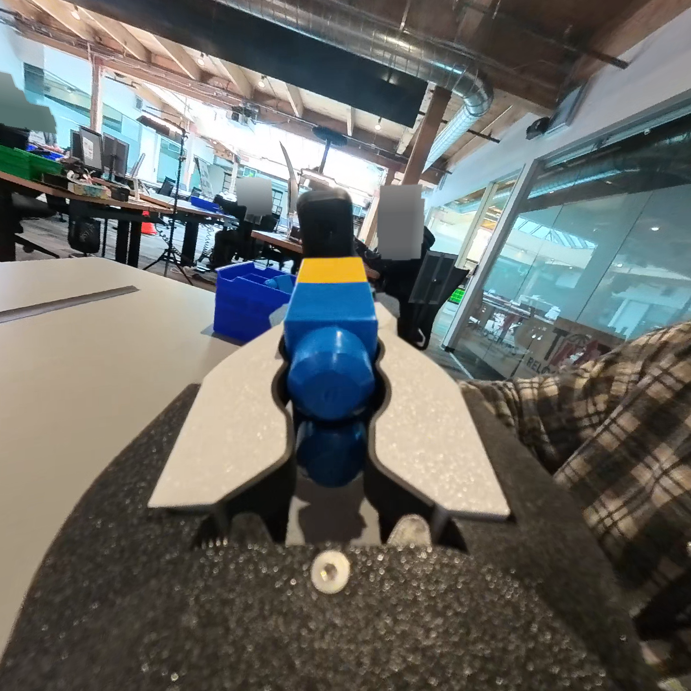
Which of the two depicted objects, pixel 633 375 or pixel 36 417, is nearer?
pixel 36 417

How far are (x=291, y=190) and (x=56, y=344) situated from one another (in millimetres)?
2095

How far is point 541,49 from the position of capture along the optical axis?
10.802 feet

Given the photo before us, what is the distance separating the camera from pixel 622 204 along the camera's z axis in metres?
2.438

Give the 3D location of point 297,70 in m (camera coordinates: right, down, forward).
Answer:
(-0.567, -3.074, 3.648)

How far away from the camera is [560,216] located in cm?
309.2

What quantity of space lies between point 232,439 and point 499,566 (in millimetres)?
59

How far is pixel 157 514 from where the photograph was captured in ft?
0.191

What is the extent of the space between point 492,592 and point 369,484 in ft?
0.107

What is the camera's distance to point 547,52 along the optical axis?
130.55 inches

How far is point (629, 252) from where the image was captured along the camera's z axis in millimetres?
2264

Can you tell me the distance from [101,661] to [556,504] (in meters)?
0.079

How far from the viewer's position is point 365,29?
3.063 meters

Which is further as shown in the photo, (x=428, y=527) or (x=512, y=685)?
(x=428, y=527)

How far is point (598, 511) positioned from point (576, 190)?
11.779 feet

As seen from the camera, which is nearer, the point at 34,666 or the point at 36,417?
the point at 34,666

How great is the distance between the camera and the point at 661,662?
228mm

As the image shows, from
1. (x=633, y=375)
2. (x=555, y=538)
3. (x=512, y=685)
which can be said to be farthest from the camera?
(x=633, y=375)

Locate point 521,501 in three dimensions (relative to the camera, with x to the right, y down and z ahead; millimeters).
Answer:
(36, 32, 65)

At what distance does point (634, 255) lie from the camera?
223.0 centimetres

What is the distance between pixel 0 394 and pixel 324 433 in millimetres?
318

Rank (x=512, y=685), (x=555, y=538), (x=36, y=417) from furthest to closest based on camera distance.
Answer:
(x=36, y=417) → (x=555, y=538) → (x=512, y=685)

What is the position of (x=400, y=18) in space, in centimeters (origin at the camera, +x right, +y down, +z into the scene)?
(53.5, -326.3, 331.8)
